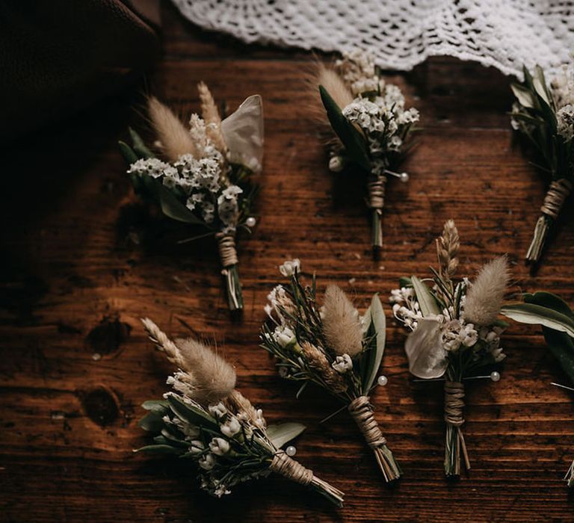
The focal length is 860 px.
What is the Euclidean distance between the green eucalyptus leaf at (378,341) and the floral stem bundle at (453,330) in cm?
3.9 cm

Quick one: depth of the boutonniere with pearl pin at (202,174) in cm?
41.3 cm

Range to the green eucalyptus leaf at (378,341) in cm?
41.6 cm

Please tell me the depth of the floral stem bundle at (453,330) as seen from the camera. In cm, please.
39.5 cm

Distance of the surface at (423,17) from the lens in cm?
44.1 cm

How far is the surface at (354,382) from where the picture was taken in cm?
40.8 cm

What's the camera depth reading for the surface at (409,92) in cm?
44.5 cm

